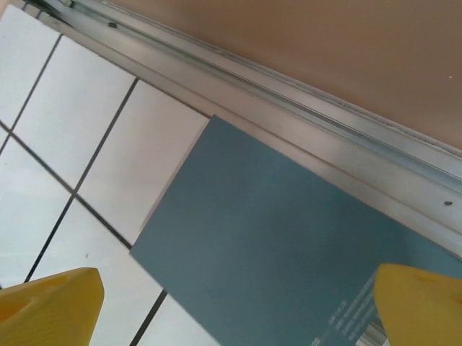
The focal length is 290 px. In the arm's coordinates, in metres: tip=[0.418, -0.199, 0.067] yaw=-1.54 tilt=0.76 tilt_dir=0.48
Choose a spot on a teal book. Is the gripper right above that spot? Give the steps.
Teal book: pixel (274, 245)
Going straight down, the gripper lands at: (275, 266)
Error right in the picture ≈ -0.001 m
Error up in the picture ≈ 0.009 m
Picture right, in the arm's axes = (cos(yaw), sin(yaw)) = (cos(-1.54), sin(-1.54)) = (0.031, -1.000)
Picture up, in the arm's axes = (-sin(yaw), cos(yaw)) = (1.000, 0.031)
Move = error right × picture right + error up × picture up = -0.001 × (0.031, -1.000) + 0.009 × (1.000, 0.031) = (0.009, 0.001) m
New position = tip + move = (0.418, -0.199) + (0.009, 0.001) = (0.427, -0.198) m
Length of the move = √(0.009² + 0.001²) = 0.009 m
Lined up (within 0.02 m)? 0.009 < 0.02, so yes
